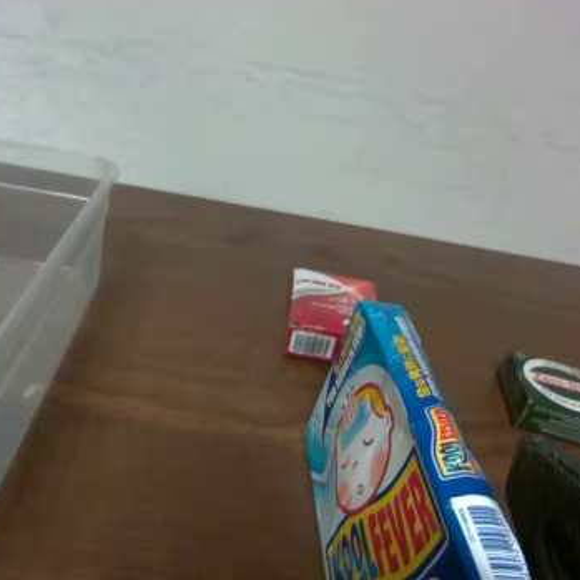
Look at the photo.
claw tip to the packet located at (409, 516) distance = 5.3 in
TCP lateral offset to the red box located at (324, 294) = right: 2.4 in
forward distance from the fingertips along the gripper's axis to the red box located at (324, 294) = 11.9 in
